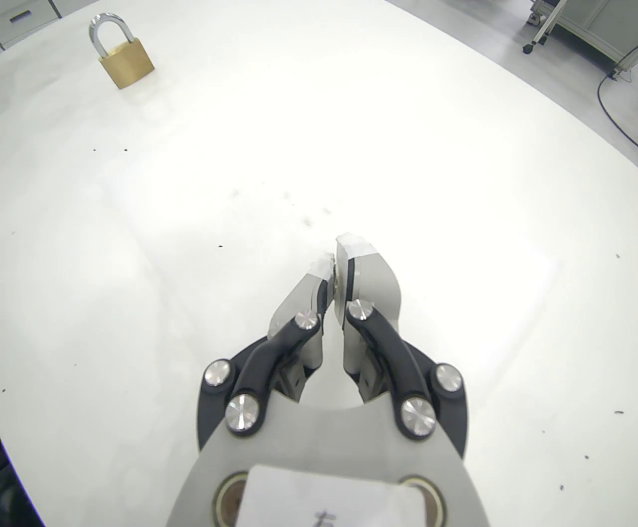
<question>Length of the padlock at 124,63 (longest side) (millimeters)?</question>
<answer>That's around 65 millimeters.</answer>
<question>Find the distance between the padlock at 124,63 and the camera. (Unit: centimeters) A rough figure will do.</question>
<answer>23 centimeters.</answer>
